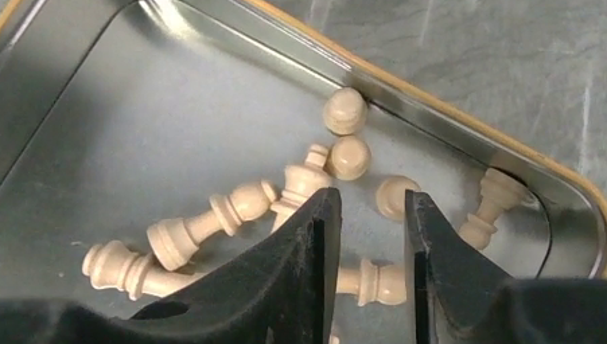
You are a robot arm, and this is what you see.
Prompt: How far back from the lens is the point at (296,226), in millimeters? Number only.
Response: 123

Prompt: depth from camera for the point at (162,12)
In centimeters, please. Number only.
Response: 22.1

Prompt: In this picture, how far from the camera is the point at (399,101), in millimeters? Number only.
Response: 180

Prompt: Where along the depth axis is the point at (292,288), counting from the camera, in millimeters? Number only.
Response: 100

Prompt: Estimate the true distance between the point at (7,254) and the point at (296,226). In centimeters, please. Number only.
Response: 13.8

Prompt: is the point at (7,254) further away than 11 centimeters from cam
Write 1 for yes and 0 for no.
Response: 1

